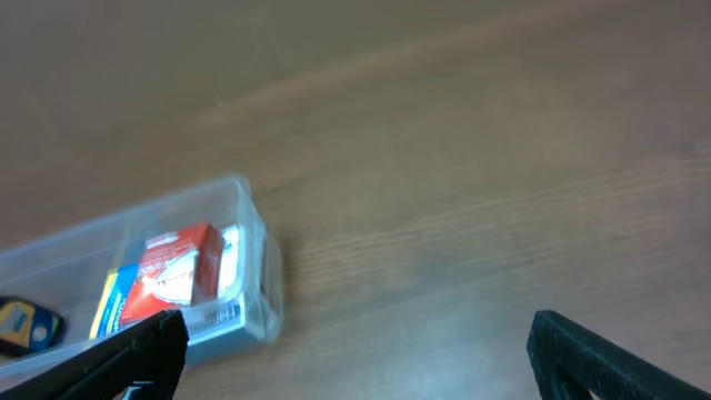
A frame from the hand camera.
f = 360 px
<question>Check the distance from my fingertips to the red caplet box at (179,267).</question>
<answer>26.5 cm</answer>
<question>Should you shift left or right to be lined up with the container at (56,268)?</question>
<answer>left</answer>
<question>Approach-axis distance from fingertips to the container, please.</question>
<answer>23.4 cm</answer>
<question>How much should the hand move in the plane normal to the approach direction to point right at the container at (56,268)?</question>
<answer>left by 31.1 cm; down by 15.0 cm</answer>
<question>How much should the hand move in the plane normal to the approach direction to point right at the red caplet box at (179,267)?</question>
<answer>left by 15.2 cm; down by 11.3 cm</answer>
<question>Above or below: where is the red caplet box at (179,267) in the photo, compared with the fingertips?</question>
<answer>above</answer>
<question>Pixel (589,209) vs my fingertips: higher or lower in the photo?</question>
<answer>higher</answer>
